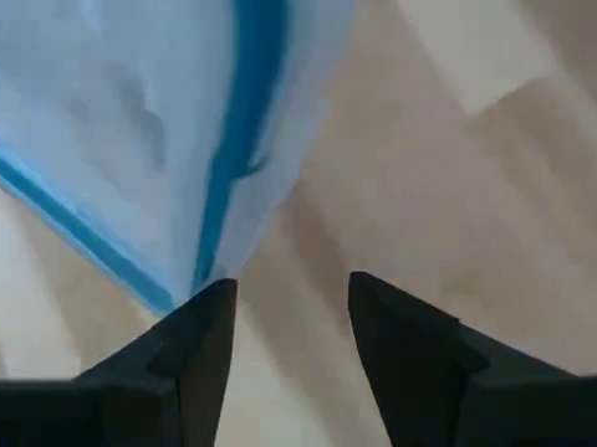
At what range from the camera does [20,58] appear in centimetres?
21.0

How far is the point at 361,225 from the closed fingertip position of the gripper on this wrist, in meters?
0.078

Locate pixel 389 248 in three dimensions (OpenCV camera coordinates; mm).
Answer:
(38, 11, 177)

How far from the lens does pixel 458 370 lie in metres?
0.062

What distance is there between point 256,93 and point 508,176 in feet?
0.372

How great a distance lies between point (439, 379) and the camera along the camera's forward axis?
6.6cm

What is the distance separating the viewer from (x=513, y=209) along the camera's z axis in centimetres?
16.8

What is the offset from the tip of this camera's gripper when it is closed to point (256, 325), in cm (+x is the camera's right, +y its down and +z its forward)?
(-2.0, 2.9, 7.7)

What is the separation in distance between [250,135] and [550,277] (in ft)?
0.448

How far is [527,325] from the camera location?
165mm

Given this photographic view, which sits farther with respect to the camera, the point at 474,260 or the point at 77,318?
the point at 77,318

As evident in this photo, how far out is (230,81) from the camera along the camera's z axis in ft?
0.626

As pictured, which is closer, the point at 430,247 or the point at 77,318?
the point at 430,247

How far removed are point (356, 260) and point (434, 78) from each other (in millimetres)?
84

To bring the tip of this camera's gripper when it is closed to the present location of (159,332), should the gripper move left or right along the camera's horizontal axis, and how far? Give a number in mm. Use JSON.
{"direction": "left", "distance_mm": 24}

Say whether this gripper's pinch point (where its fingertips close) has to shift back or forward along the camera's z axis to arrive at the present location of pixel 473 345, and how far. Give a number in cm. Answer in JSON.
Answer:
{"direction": "back", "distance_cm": 4.1}

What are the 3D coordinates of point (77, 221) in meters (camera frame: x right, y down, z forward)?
(-0.118, -0.001, 0.206)

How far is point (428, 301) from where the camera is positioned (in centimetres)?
17.3

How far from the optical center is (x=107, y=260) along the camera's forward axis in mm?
202

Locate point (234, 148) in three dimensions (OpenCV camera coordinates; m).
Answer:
(-0.031, -0.036, 0.189)

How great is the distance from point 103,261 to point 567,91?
22.1cm

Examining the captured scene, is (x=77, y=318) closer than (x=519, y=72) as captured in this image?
No

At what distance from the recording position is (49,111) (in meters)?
0.207

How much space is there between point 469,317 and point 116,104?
0.193 m

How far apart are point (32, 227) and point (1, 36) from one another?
0.110 meters
